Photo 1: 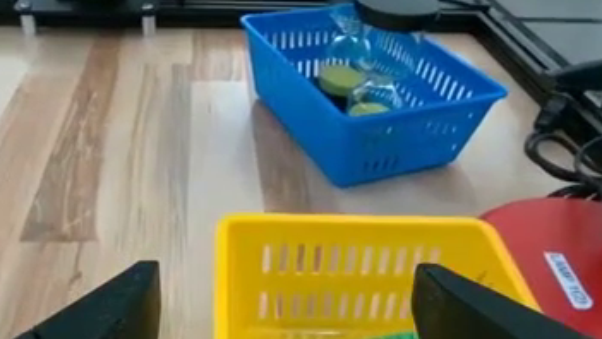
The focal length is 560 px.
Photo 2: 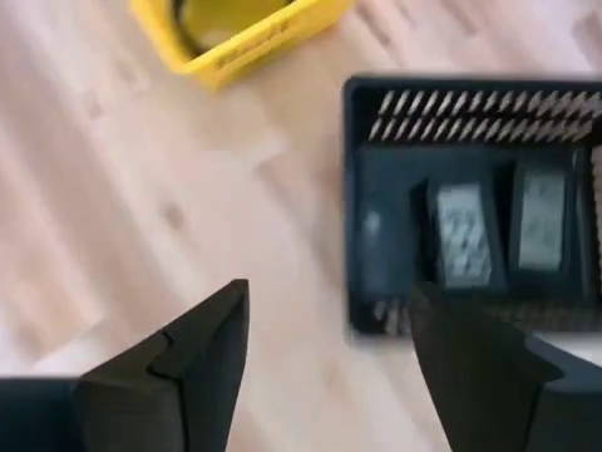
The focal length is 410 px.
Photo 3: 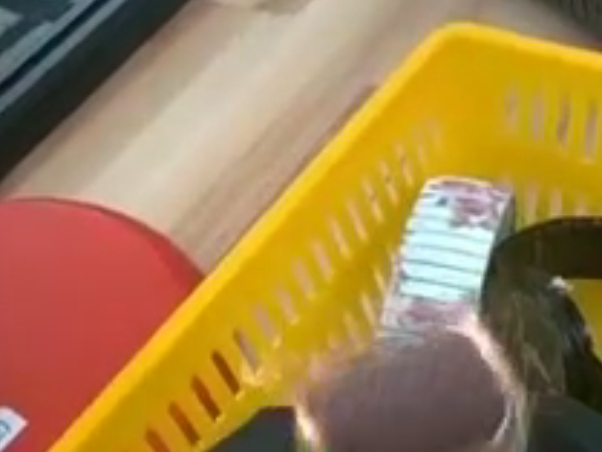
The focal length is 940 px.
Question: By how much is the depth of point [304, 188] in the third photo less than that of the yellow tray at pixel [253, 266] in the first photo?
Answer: 3.1 cm

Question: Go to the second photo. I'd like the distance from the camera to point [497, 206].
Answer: 22.4 cm

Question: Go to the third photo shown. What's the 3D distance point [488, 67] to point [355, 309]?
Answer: 6.7 cm

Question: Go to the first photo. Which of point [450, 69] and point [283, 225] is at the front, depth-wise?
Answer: point [283, 225]

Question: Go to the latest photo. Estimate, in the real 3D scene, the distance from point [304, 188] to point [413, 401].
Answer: 9.3 cm

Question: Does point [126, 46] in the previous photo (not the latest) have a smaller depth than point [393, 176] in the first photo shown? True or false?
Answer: true

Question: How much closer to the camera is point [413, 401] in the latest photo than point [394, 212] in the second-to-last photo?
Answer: 10.9 cm

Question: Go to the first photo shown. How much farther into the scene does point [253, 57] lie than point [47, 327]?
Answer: 33.0 cm

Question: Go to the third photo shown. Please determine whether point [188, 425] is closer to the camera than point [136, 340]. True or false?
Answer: true

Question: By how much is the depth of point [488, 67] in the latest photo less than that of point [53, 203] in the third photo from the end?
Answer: 7.5 cm

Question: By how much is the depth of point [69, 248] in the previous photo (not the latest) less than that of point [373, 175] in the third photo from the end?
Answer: 12.9 cm

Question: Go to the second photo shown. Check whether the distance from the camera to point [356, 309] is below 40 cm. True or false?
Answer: true

